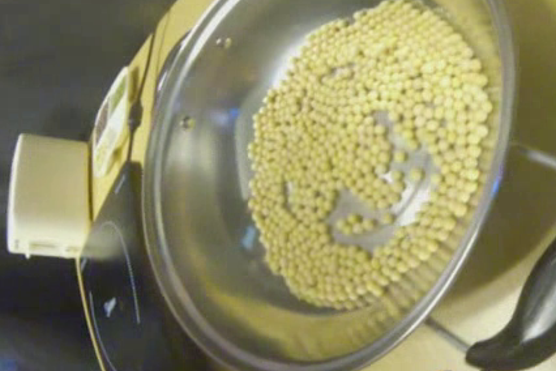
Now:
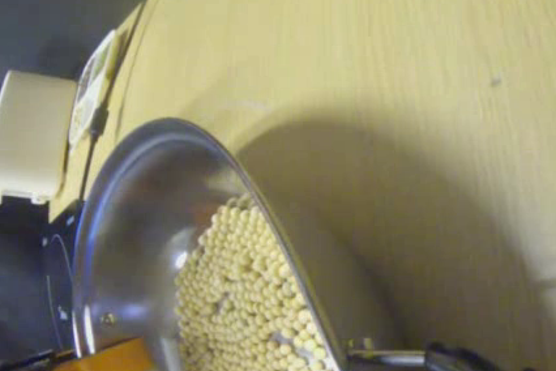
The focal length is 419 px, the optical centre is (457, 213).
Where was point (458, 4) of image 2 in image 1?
out of view
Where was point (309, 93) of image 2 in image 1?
out of view
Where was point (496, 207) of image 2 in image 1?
out of view
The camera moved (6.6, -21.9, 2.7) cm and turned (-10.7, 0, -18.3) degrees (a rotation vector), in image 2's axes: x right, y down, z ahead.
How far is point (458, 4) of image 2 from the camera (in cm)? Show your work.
In image 1: out of view, so can't triangulate
Estimated depth: about 17.0 cm
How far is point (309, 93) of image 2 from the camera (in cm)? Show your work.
In image 1: out of view, so can't triangulate
Estimated depth: about 20.2 cm
